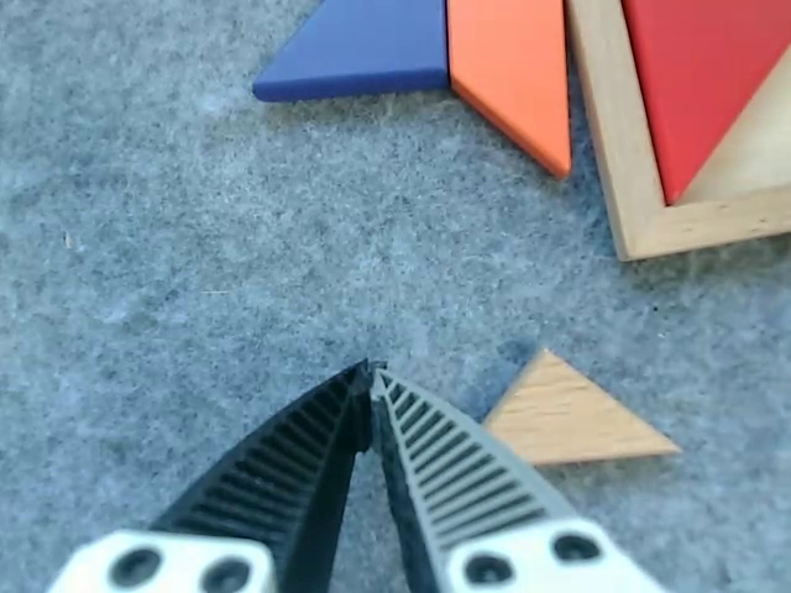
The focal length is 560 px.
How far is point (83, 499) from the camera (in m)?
0.135
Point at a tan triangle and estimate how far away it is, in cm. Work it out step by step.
Pixel: (553, 416)
Opposite edges: (562, 462), (610, 397)
Span in the image = √((610 - 562)² + (462 - 397)²) = 81 px
True span ≈ 1.7 cm
Depth = focal length × true span / span in the image = 560 × 1.7 / 81 = 11.8 cm
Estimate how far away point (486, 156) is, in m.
0.127
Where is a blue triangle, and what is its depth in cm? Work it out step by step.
Pixel: (359, 46)
Opposite edges: (278, 53), (445, 39)
Span in the image = √((445 - 278)² + (53 - 39)²) = 168 px
True span ≈ 3.8 cm
Depth = focal length × true span / span in the image = 560 × 3.8 / 168 = 12.7 cm
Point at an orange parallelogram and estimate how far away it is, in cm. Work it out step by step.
Pixel: (507, 43)
Opposite edges: (458, 91), (566, 85)
Span in the image = √((566 - 458)² + (91 - 85)²) = 108 px
True span ≈ 2.3 cm
Depth = focal length × true span / span in the image = 560 × 2.3 / 108 = 11.9 cm
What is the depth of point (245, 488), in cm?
9.0
